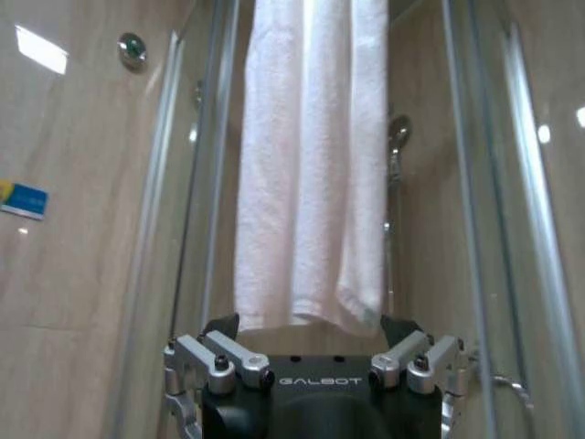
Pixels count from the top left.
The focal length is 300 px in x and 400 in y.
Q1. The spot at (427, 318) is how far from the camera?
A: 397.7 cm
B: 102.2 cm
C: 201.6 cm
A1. B

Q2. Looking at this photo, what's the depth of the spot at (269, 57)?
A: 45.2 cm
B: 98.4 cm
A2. A

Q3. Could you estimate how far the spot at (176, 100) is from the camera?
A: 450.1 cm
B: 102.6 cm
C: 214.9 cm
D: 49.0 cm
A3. B

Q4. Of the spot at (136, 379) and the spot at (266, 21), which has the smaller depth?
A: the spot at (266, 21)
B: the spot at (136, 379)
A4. A

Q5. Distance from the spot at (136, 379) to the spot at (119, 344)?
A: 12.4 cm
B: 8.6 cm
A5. B

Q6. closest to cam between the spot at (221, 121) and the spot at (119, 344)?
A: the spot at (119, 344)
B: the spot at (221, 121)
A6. B

